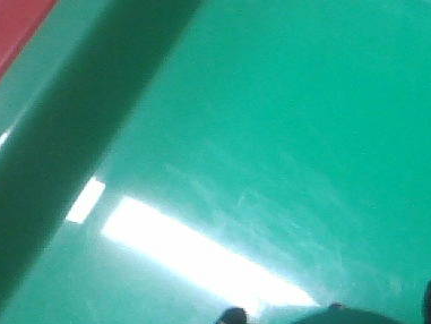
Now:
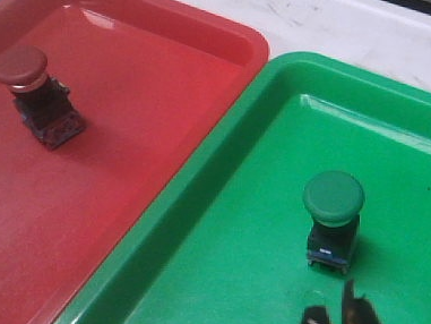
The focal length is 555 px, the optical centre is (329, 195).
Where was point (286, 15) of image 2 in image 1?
out of view
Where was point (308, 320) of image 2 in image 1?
on the gripper
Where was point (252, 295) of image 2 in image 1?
out of view
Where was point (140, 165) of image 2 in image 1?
out of view
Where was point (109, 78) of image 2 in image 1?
out of view
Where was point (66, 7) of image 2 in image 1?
out of view
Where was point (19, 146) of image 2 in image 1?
out of view
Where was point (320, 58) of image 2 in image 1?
out of view
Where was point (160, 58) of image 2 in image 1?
out of view
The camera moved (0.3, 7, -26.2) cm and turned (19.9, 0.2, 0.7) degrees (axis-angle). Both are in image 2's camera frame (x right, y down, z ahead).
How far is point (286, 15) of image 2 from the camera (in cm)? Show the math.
Same point in image 1: out of view, so can't triangulate
Depth ≈ 55.3 cm
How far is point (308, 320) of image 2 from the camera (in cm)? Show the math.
Same point in image 1: it moves with the camera, so can't triangulate
Depth ≈ 10.6 cm
